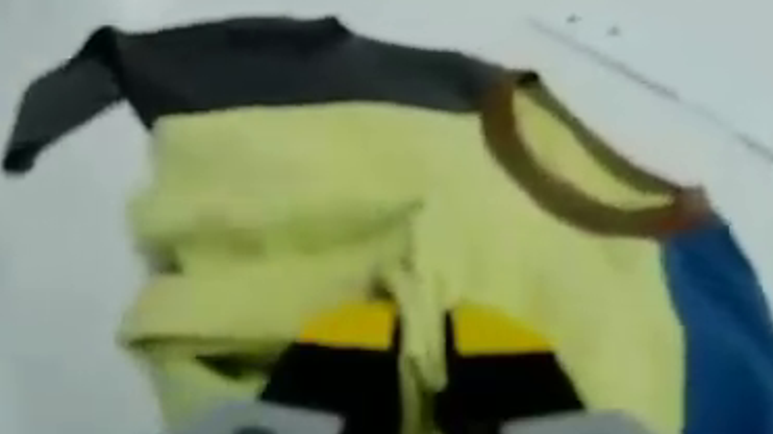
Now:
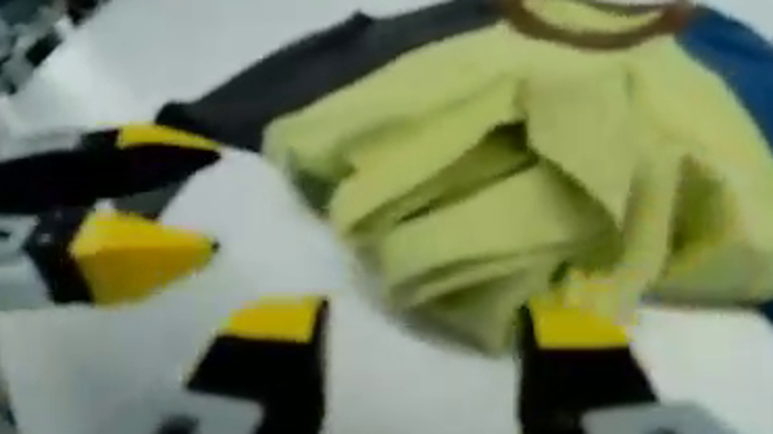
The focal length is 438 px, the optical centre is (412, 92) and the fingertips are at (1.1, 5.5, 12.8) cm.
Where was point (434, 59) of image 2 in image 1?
[373, 126]
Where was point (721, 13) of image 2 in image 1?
[732, 235]
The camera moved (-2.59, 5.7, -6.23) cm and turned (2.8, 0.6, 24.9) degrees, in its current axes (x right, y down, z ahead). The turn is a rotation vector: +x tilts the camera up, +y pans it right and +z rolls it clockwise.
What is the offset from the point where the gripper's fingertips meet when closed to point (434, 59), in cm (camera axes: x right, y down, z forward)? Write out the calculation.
Same point in image 1: (373, 126)
Lens distortion: small
Corrected for the turn = (373, 126) rotated by (-2.8, -0.6, -24.9) degrees = (391, 161)
Shift in y = 161 − 59 = 102 px
Pixels from centre = 161 − 92 = 69 px
Depth = (focal length × move down − pixels from centre × move ahead) ÷ shift = (438 × 5.7 − 69 × (-6.23)) ÷ 102 = (2496.6 − (-429.87)) ÷ 102 = 2926.47 ÷ 102 = 28.7 cm
Right of the camera = (x − centre x) × depth ÷ focal length = (434 − 412) × 28.7 ÷ 438 = 1.4 cm
Down from the camera = (y − centre y) × depth ÷ focal length = (59 − 92) × 28.7 ÷ 438 = -2.2 cm
Offset = (right, down, depth) − fingertips = (1.4, -2.2, 28.7) − (1.1, 5.5, 12.8) = (0.3, -7.7, 15.9) cm
Between the fingers? no
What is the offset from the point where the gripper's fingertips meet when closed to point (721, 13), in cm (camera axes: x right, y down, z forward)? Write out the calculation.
Same point in image 1: (732, 235)
Lens distortion: too large to triangulate
Estimated depth ≈ 22.7 cm
Right of the camera ≈ 19.9 cm
Down from the camera ≈ -5.1 cm
Offset = (right, down, depth) − fingertips = (19.9, -5.1, 22.7) − (1.1, 5.5, 12.8) = (18.8, -10.6, 9.9) cm
Between the fingers? no
